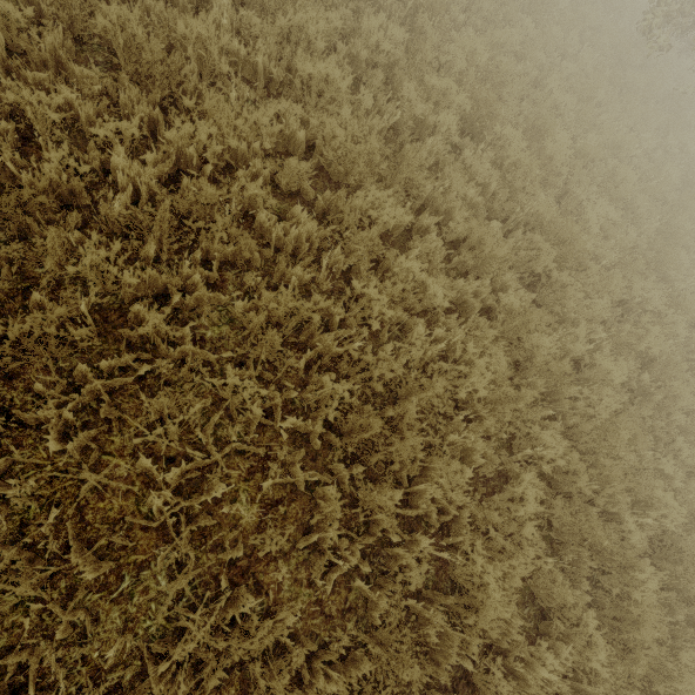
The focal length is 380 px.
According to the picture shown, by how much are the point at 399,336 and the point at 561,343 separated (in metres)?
2.59

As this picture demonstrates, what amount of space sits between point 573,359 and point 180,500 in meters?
5.53

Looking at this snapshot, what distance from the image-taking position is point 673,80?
11614mm

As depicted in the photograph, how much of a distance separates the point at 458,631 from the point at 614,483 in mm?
2555

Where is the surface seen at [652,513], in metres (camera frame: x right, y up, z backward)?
(3.77, -2.05, -4.51)

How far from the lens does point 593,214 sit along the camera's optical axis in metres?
6.32

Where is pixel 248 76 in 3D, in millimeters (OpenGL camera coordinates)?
(-1212, 3328, -4687)

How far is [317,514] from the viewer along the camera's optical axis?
307 centimetres

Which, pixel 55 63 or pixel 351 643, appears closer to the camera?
pixel 351 643

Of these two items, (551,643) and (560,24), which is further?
(560,24)

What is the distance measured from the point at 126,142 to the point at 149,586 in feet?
12.3

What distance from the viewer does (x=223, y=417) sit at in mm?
3307

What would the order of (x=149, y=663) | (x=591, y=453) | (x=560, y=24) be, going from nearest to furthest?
(x=149, y=663) < (x=591, y=453) < (x=560, y=24)

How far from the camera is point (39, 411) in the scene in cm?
264

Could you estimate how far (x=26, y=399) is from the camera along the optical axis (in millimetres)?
2797

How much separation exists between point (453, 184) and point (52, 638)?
5.87 meters

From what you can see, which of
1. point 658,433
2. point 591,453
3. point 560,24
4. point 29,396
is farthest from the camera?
point 560,24

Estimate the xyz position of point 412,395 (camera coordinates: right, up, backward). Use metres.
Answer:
(0.69, -0.50, -3.89)

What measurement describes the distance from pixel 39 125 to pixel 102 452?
285 cm

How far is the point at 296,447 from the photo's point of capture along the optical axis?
3476 millimetres

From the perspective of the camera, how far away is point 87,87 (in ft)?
12.1

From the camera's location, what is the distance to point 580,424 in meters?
4.66

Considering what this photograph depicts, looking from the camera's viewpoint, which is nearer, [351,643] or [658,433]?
[351,643]
